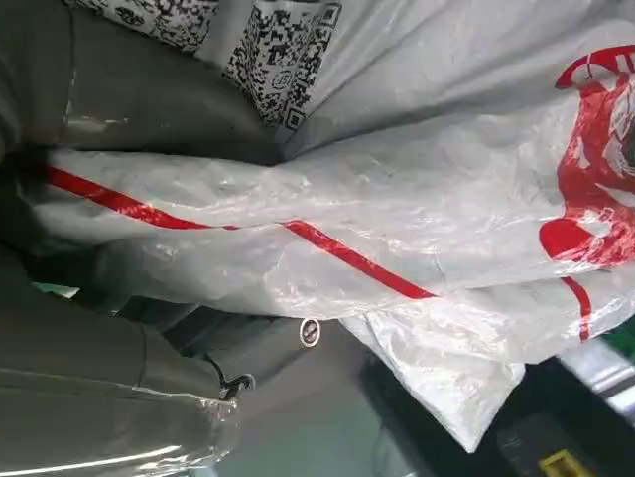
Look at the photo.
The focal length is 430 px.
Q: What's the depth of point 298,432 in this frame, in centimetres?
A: It's roughly 39.8 cm from the lens.
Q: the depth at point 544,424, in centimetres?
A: 31.1 cm.
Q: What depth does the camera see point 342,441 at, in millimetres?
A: About 457 mm from the camera.
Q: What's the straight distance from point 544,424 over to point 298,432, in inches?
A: Roughly 8.0 in.
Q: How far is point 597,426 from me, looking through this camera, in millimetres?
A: Somewhere near 308 mm.
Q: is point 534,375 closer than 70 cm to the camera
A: yep
